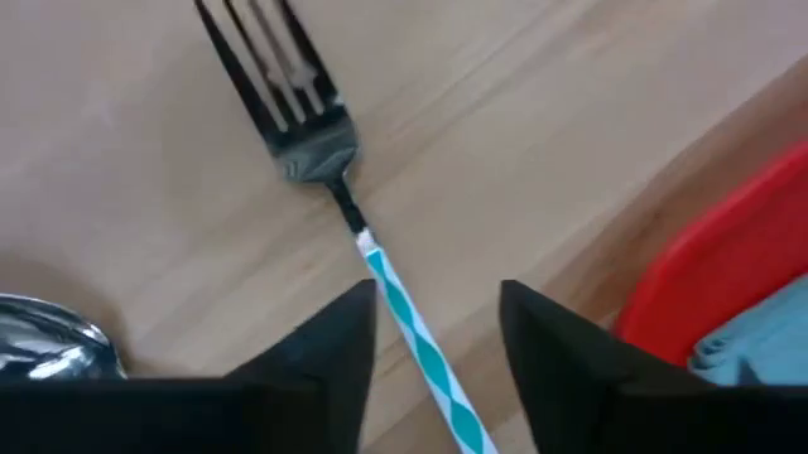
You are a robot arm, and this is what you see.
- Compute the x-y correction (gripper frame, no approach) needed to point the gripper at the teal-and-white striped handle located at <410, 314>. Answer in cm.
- 0.9 cm to the left / 4.2 cm down
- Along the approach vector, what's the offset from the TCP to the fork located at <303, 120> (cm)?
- 6.0 cm
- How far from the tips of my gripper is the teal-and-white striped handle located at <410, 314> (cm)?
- 7.5 cm
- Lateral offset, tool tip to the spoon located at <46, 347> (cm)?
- 14.9 cm to the left
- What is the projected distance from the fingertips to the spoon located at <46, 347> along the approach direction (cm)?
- 3.4 cm
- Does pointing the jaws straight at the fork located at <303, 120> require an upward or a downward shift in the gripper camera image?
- up
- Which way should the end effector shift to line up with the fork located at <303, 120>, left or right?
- left
